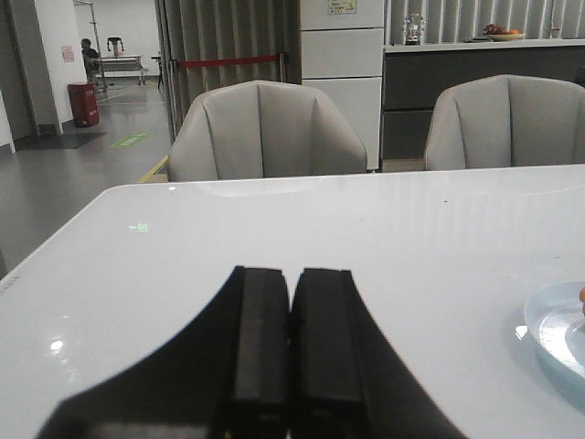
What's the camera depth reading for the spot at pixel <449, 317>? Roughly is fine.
45cm.

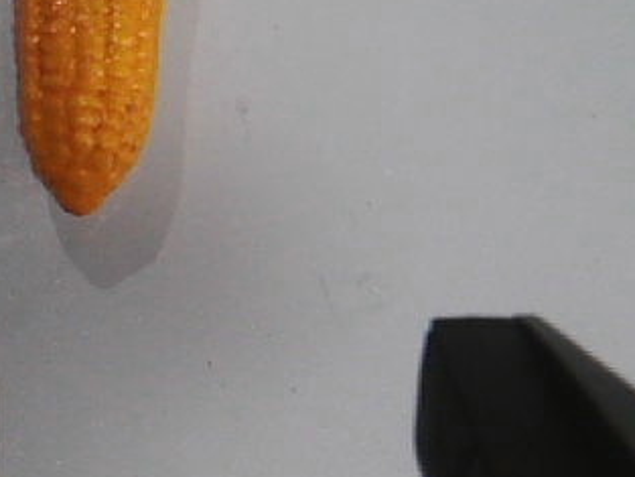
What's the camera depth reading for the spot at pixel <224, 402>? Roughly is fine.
29cm.

